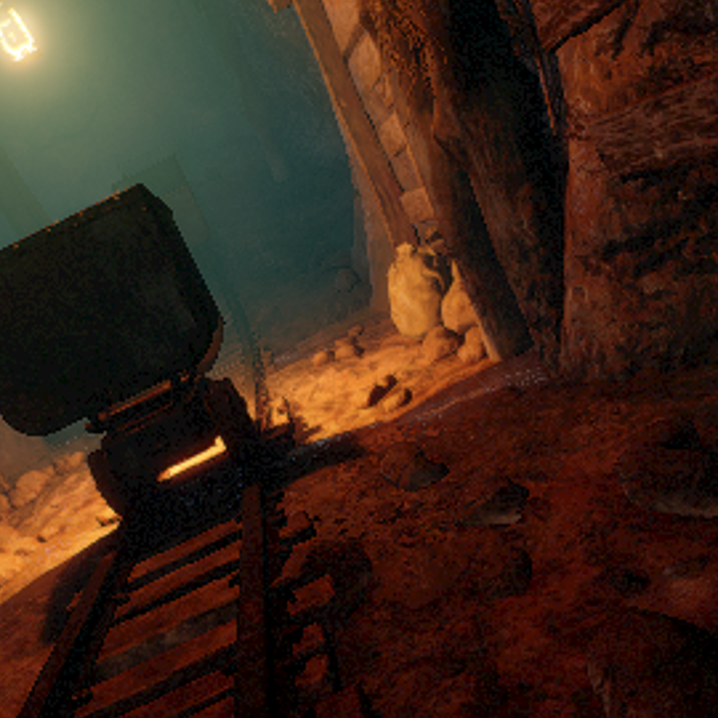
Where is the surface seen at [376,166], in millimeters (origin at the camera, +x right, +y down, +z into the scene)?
(155, -1496, 7522)

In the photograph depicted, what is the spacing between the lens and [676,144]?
2.87 meters

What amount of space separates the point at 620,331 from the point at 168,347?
6.48 ft

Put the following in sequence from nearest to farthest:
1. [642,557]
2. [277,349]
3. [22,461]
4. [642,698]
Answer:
[642,698], [642,557], [22,461], [277,349]

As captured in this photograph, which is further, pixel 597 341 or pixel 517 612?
pixel 597 341

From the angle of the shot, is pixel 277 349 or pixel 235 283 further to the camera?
pixel 235 283

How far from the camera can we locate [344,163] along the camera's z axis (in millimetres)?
14950

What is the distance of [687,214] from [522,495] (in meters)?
1.24

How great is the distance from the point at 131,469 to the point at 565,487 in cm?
225

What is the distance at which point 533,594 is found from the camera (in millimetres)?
2404

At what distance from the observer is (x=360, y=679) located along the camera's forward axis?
237cm

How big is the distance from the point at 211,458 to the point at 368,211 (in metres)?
4.77

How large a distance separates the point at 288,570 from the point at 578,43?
7.18 feet

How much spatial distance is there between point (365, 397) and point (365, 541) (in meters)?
2.68

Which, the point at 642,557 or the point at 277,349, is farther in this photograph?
the point at 277,349

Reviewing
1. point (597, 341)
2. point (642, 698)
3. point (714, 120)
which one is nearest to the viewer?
point (642, 698)

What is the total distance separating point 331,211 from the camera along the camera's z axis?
13.9 metres

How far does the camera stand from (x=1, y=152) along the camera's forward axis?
13.4 meters

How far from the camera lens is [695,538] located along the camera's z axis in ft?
7.64

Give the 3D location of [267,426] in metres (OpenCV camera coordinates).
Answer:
(-0.59, 0.48, 5.59)

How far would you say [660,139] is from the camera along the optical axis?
9.70 feet

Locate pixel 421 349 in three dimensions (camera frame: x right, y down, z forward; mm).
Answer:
(484, -19, 6639)

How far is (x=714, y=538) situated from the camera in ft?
7.46
